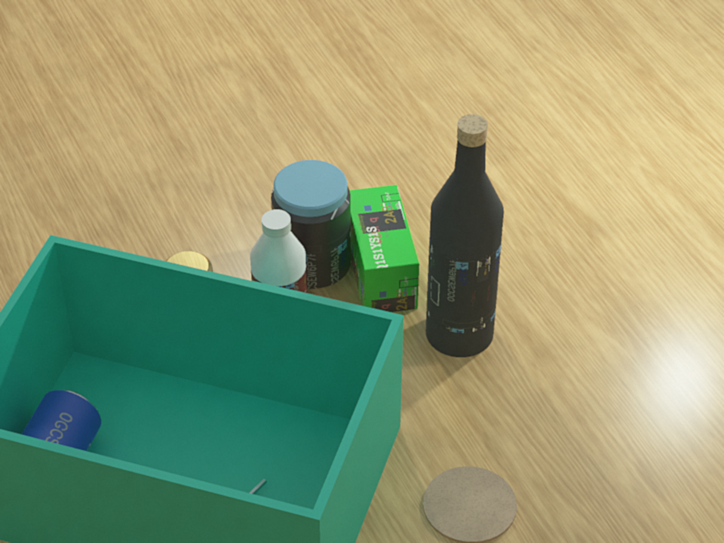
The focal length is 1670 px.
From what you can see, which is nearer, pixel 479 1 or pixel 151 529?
pixel 151 529

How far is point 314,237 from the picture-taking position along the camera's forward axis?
184.0cm

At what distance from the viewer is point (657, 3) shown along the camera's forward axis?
229.6 cm

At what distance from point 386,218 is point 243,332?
0.827 feet

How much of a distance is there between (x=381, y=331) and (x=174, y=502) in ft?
0.914

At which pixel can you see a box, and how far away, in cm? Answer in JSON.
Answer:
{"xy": [383, 250], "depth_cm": 184.4}

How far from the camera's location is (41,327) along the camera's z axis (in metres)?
1.728

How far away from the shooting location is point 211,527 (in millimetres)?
1526

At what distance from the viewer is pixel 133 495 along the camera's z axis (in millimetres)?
1528

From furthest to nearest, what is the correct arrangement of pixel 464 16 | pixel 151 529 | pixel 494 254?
pixel 464 16, pixel 494 254, pixel 151 529

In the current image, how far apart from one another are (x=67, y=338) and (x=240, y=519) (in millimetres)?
397

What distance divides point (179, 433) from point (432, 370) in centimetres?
28.3

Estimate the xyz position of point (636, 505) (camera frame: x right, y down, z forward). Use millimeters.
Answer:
(277, 237, 1688)

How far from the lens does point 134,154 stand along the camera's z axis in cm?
207.0

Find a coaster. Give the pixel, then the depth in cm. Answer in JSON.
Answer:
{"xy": [470, 504], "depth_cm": 168.3}

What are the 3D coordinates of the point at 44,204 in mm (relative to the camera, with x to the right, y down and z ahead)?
(-382, -80, 2004)

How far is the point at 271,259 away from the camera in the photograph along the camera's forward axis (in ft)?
5.735

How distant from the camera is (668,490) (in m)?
1.702

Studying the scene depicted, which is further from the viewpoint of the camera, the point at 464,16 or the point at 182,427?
the point at 464,16
